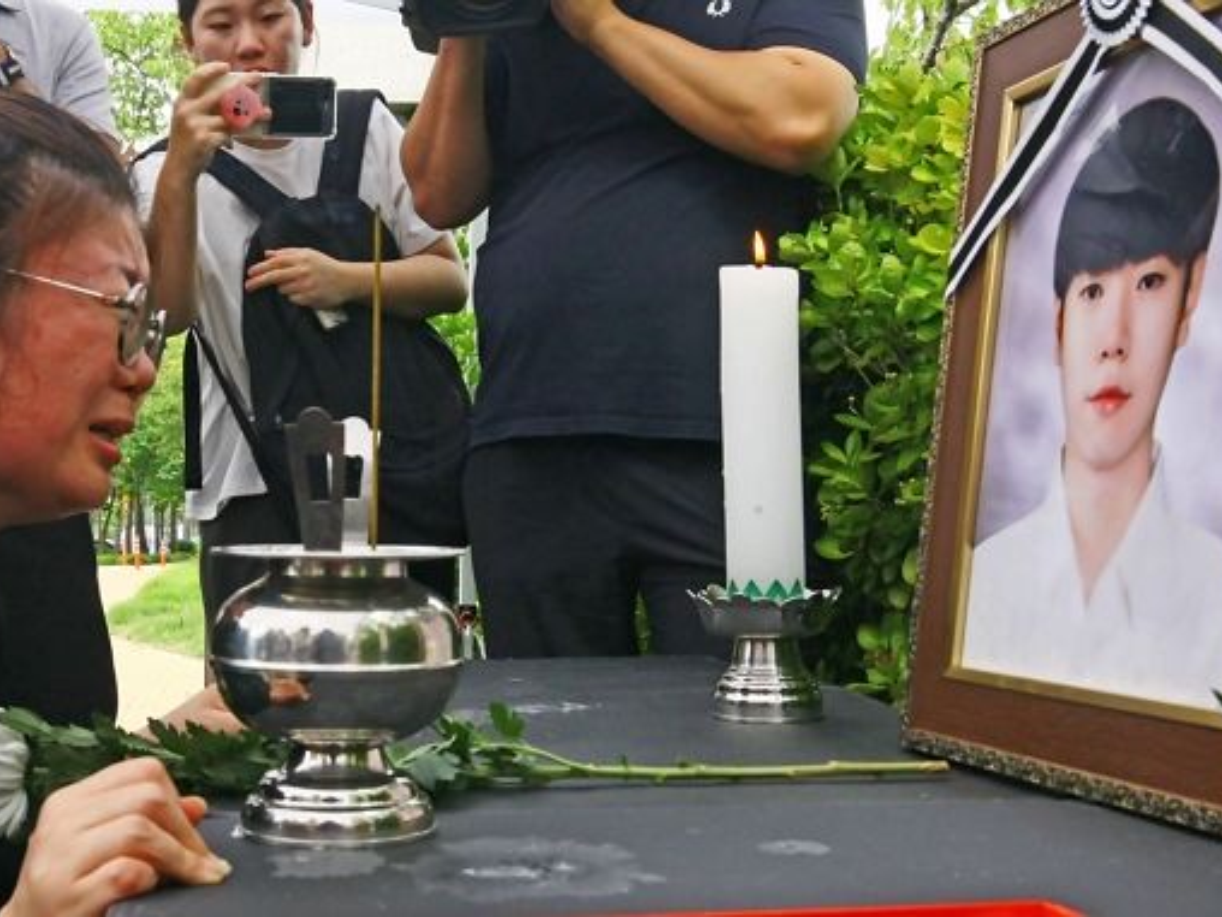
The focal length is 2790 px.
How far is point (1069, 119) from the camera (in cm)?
141.9
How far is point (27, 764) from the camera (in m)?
1.349
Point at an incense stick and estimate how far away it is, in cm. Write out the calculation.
Pixel: (376, 376)
Endpoints: (376, 208), (376, 545)
Span in pixels = 545 − 208 = 337 px
True span ≈ 16.7 cm
Depth = focal length × true span / span in pixels = 2790 × 16.7 / 337 = 138.3 cm
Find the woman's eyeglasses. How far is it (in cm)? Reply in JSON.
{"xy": [131, 321], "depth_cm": 160.8}
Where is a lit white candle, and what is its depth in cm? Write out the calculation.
Pixel: (761, 424)
Endpoints: (756, 234), (766, 588)
Span in pixels = √((766 − 756)² + (588 − 234)²) = 354 px
True span ≈ 20.0 cm
Depth = focal length × true span / span in pixels = 2790 × 20.0 / 354 = 157.6 cm
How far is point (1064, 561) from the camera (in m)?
1.371
